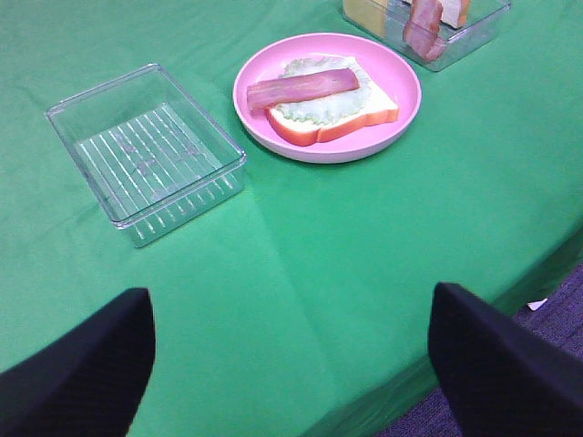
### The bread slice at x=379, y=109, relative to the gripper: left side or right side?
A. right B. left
A.

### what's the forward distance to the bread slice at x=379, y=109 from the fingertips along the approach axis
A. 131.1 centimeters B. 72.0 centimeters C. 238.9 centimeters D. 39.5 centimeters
D.

